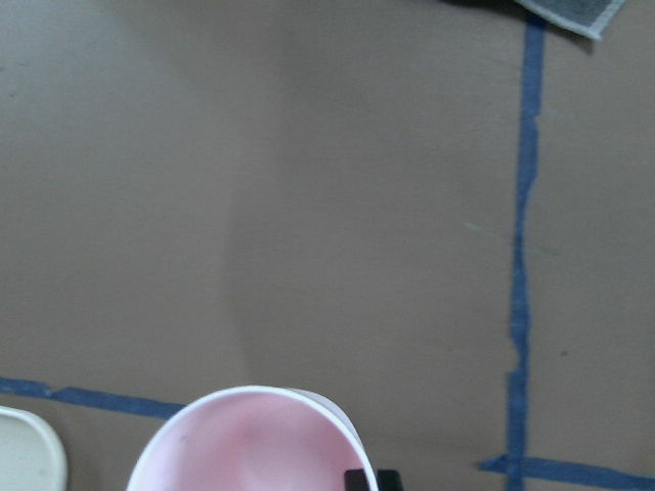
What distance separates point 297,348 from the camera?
26.2 cm

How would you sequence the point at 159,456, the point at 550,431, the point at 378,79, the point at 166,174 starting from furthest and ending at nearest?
the point at 166,174 > the point at 378,79 > the point at 550,431 > the point at 159,456

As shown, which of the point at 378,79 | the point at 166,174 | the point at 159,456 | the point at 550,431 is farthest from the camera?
the point at 166,174

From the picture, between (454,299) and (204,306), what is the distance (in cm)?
14.1

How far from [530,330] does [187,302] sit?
189mm

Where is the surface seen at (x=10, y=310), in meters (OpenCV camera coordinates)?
(-0.203, 0.042, 0.301)

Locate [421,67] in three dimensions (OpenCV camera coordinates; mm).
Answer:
(51, -99, 264)

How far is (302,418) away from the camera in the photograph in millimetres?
217

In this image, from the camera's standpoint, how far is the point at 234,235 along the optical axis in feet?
0.91

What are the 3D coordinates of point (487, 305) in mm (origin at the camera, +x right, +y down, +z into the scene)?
(82, 32, 245)

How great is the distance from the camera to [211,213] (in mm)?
280

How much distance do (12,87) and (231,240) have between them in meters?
0.19

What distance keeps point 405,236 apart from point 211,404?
0.13 meters

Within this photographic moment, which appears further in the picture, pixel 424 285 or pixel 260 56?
pixel 260 56

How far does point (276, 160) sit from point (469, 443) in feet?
0.60

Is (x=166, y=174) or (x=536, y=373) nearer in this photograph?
(x=536, y=373)

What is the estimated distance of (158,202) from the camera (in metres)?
0.29

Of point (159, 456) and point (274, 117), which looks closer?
point (159, 456)

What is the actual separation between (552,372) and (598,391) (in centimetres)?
2.2

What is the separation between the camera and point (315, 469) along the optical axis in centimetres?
21.9

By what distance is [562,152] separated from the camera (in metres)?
0.24

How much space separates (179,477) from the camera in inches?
7.36

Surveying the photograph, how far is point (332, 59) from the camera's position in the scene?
275 mm
